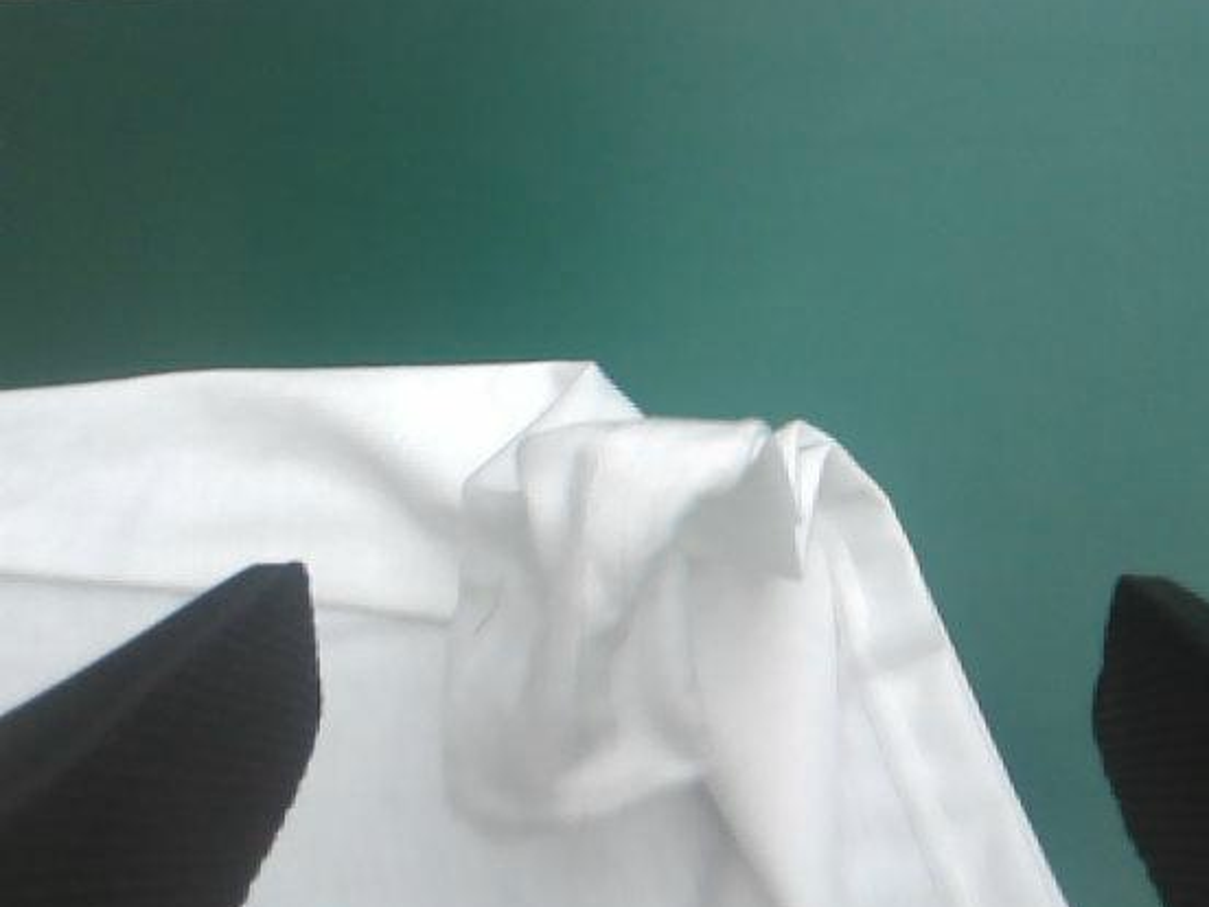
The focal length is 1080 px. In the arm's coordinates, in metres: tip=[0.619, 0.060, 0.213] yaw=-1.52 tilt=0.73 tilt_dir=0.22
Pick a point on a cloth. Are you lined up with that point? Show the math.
Cloth: at (660, 581)
Spot straight below the gripper: (780, 701)
Error right in the image ≈ -0.016 m
Error up in the image ≈ 0.016 m
Image right, in the arm's axes = (cos(yaw), sin(yaw)) = (cos(-1.52), sin(-1.52)) = (0.051, -0.999)
Image up, in the arm's axes = (-sin(yaw), cos(yaw)) = (0.999, 0.051)
Move = error right × image right + error up × image up = -0.016 × (0.051, -0.999) + 0.016 × (0.999, 0.051) = (0.015, 0.017) m
Target = tip + move = (0.619, 0.060) + (0.015, 0.017) = (0.634, 0.077) m
Length of the move = √(0.015² + 0.017²) = 0.023 m
Lined up (within 0.02 m)? 0.023 ≥ 0.02, so no
